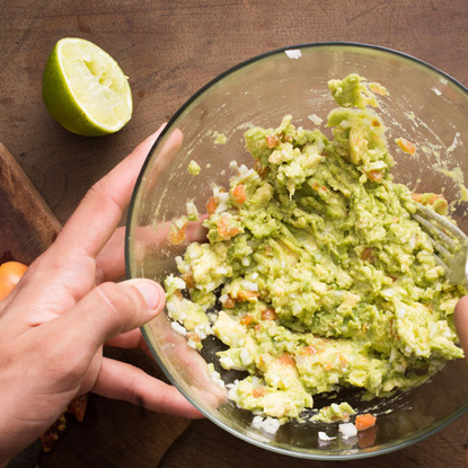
narrower than 3 inches, the lime half at 86,88? Yes.
How far is the glass bowl at 436,165 from where the picture was taken? Use inches. 15.4 inches.
Range to the mashed avocado at 317,267? Use inches. 15.2 inches.
how wide would u say the mashed avocado at 317,267 is
Use inches. 5.7 inches.
